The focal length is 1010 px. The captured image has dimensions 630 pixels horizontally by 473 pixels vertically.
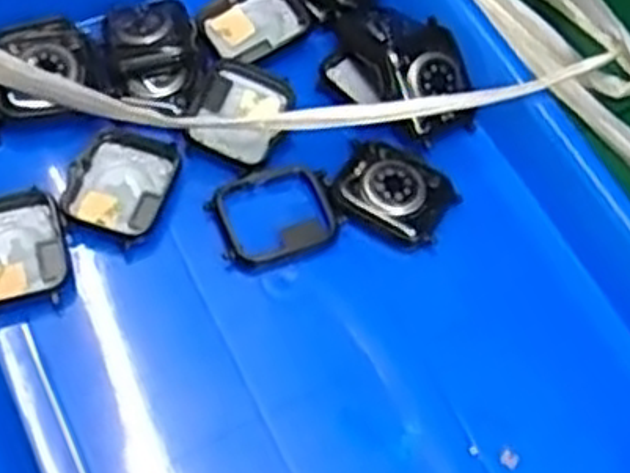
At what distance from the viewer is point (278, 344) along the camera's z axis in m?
0.371

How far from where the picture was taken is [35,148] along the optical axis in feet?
1.327

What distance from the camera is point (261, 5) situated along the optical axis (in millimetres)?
432

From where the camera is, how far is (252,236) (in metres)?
0.384

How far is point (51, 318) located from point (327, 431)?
10.6 centimetres

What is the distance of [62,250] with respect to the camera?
372 mm

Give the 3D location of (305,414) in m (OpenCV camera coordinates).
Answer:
(-0.003, 0.062, 0.359)

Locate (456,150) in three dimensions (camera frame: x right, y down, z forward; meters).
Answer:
(0.058, -0.035, 0.413)

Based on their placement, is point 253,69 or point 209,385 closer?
point 209,385

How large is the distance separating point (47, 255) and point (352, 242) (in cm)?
11.4

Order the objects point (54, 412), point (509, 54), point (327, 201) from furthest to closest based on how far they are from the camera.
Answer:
point (509, 54) > point (327, 201) > point (54, 412)

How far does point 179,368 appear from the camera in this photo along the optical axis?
0.363 metres

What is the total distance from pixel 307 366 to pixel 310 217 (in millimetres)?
56

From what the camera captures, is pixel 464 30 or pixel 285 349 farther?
pixel 464 30

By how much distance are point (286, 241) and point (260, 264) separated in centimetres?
1.3

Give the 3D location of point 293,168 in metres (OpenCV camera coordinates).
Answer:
(-0.009, -0.027, 0.396)

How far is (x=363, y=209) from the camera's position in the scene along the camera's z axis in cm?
38.9

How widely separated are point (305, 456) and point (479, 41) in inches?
7.96

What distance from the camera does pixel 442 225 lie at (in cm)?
39.5

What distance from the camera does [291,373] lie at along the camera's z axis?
367mm

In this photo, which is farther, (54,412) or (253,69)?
(253,69)

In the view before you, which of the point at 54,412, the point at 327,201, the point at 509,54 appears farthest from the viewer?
the point at 509,54

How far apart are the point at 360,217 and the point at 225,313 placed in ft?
0.211
